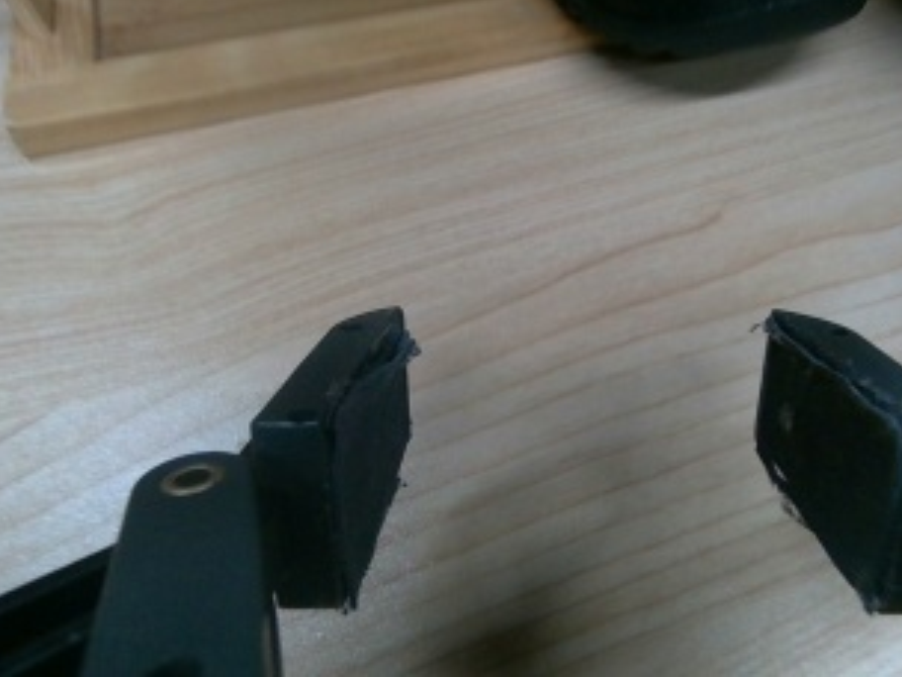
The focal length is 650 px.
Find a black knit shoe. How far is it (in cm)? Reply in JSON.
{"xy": [677, 10], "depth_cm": 16.4}
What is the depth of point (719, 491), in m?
0.128
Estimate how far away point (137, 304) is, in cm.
14.4
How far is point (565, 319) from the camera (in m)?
0.147
